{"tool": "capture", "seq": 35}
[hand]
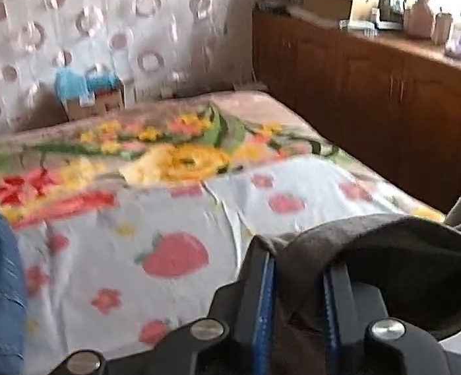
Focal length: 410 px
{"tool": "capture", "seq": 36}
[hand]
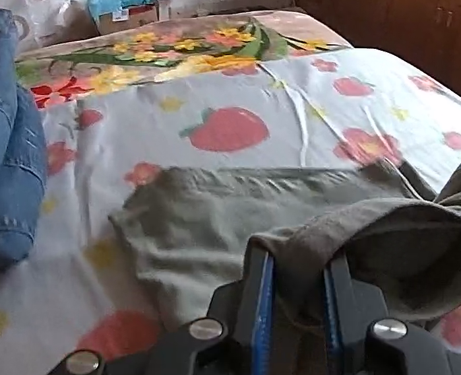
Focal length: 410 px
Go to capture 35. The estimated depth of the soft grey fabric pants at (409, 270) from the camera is 0.12 m.
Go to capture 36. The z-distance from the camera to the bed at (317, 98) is 0.43 m.
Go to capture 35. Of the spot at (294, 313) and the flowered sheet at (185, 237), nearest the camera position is the spot at (294, 313).
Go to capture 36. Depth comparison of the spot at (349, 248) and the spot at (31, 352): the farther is the spot at (31, 352).
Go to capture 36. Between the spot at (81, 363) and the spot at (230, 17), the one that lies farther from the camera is the spot at (230, 17).
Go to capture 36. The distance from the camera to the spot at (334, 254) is 0.11 m.
